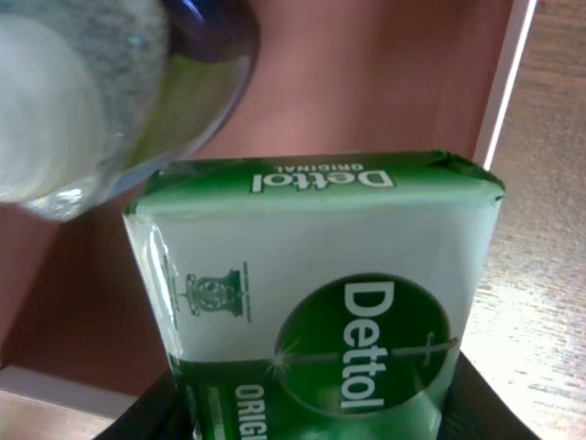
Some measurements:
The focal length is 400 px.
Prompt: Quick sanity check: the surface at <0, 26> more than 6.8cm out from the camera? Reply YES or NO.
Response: YES.

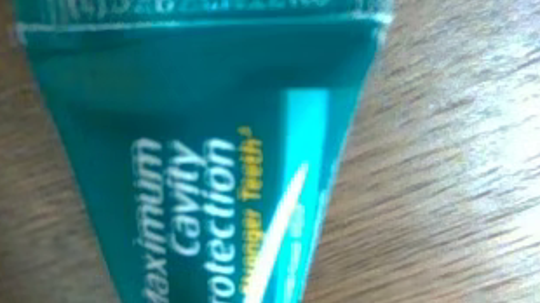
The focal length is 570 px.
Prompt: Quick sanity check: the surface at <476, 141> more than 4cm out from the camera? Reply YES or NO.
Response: YES.

